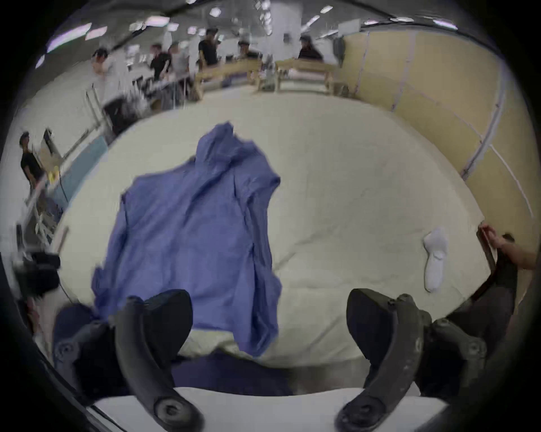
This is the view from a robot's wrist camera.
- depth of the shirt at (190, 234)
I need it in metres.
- 0.264 m
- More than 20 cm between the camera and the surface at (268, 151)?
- yes
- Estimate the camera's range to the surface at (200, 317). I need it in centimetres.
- 18.4 cm
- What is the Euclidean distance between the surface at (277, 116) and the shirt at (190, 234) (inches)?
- 21.4 in
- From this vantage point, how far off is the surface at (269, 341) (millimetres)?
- 164 mm
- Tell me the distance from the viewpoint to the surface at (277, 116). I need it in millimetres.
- 552 mm
